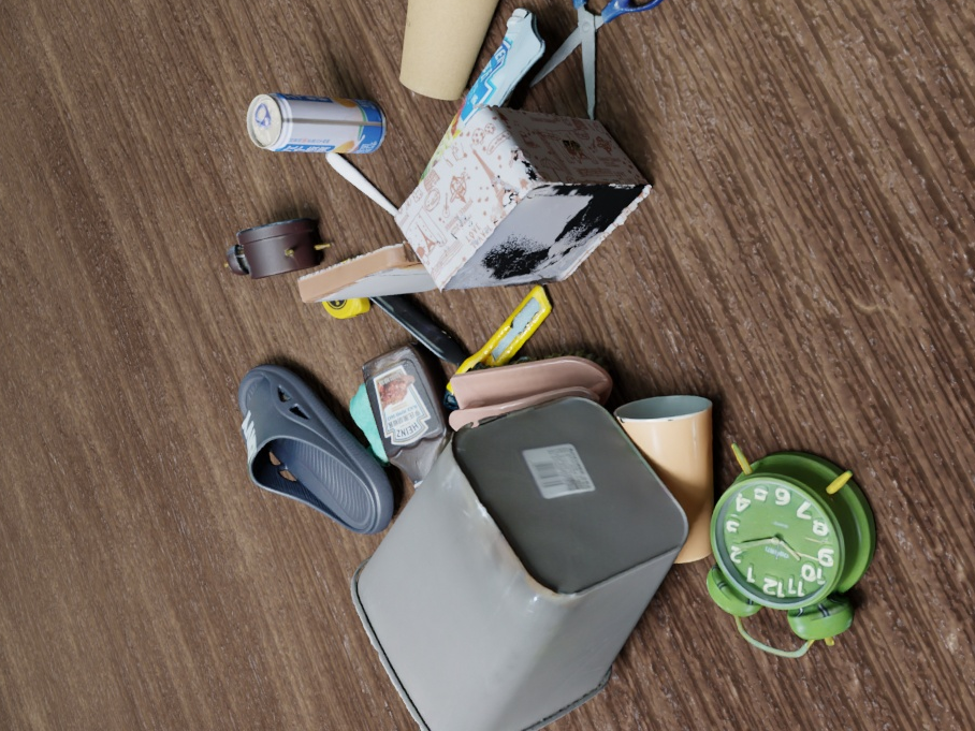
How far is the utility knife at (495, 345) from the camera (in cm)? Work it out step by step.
Edge pixels: (548, 295), (444, 404)
Physical span parallel to the image plane ≈ 14.0 cm
Span in pixels = √((548 - 444)² + (404 - 295)²) = 151 px
Focal length ≈ 990 px
Depth = focal length · physical span / span in pixels = 990 · 14.0 / 151 = 91.8 cm
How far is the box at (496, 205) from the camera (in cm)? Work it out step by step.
Edge pixels: (300, 291), (649, 185)
Physical span parallel to the image plane ≈ 30.6 cm
Span in pixels = √((649 - 300)² + (291 - 185)²) = 365 px
Depth = focal length · physical span / span in pixels = 990 · 30.6 / 365 = 83.0 cm
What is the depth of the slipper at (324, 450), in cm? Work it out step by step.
Edge pixels: (242, 378), (380, 532)
Physical span parallel to the image plane ≈ 22.3 cm
Span in pixels = √((380 - 242)² + (532 - 378)²) = 207 px
Depth = focal length · physical span / span in pixels = 990 · 22.3 / 207 = 106.7 cm
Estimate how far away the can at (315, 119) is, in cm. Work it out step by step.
Edge pixels: (246, 121), (386, 126)
Physical span parallel to the image plane ≈ 13.5 cm
Span in pixels = √((386 - 246)² + (126 - 121)²) = 140 px
Depth = focal length · physical span / span in pixels = 990 · 13.5 / 140 = 95.5 cm
